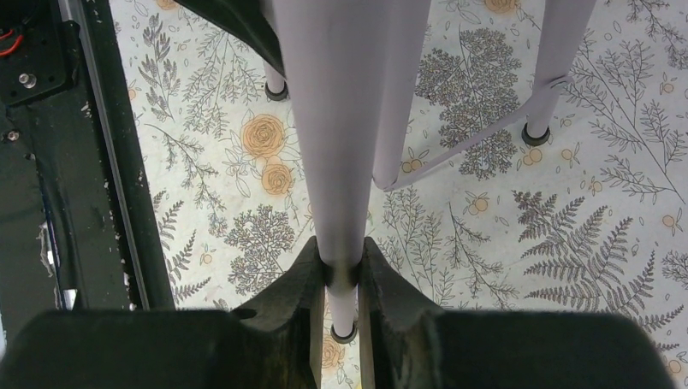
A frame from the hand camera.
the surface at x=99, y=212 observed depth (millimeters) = 333
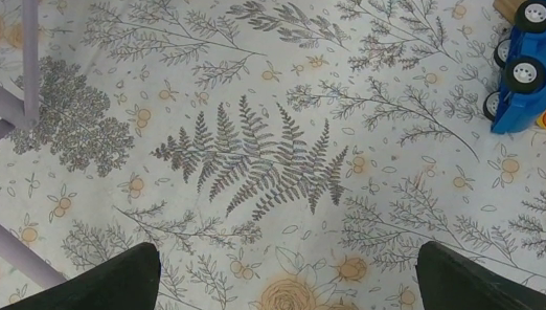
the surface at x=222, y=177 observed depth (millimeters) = 363
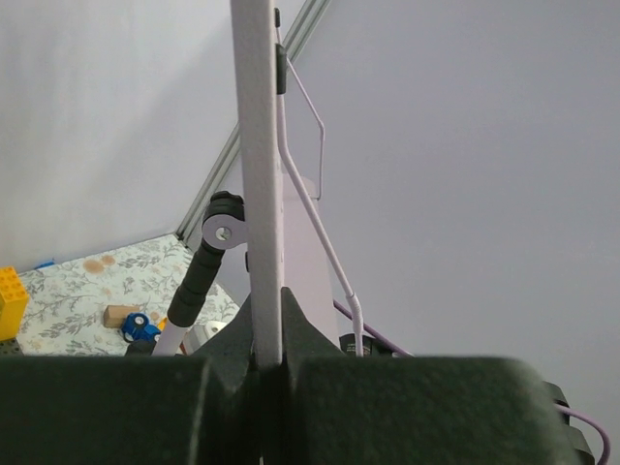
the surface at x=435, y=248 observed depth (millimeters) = 837
